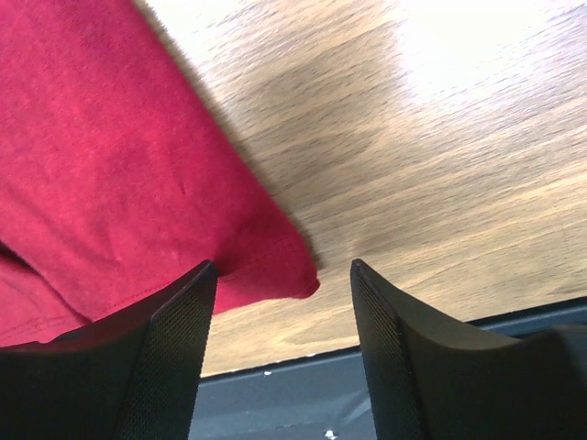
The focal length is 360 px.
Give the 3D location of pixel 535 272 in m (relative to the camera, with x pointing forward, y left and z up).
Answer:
(0.155, -0.104, -0.022)

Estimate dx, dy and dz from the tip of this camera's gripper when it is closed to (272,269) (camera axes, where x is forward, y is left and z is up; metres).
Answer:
(0.009, 0.004, -0.001)

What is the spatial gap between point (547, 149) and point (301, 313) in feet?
0.412

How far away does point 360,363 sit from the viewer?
20.4cm

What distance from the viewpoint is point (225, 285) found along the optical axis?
0.540 ft

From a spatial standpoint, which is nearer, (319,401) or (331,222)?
(331,222)

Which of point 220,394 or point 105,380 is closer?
point 105,380

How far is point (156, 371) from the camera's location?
0.089 m

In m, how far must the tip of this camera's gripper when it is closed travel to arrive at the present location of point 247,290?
0.026

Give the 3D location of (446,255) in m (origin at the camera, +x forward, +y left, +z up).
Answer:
(0.153, -0.064, -0.014)

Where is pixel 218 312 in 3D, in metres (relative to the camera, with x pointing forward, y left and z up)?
(0.179, 0.038, -0.045)

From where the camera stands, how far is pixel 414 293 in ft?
0.554

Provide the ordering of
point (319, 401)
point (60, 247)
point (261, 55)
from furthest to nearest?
point (319, 401) → point (60, 247) → point (261, 55)

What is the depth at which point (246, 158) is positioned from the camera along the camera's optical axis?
0.436 ft

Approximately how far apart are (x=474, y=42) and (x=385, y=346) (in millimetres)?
91

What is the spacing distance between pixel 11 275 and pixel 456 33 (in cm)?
21.4

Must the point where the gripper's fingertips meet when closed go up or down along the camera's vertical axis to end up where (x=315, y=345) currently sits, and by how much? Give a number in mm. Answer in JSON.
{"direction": "down", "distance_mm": 48}

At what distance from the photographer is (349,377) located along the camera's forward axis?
8.39 inches

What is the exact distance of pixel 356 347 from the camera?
7.83 inches

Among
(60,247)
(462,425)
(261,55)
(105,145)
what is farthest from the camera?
(60,247)

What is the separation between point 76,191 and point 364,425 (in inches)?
8.91

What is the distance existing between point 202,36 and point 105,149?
5.8 cm

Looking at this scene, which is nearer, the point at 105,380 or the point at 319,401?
the point at 105,380

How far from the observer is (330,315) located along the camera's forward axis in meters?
0.183

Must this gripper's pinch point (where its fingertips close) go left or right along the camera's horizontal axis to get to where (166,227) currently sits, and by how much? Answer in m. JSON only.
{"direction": "left", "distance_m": 0.049}

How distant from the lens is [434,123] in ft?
0.393

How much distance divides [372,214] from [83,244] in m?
0.131
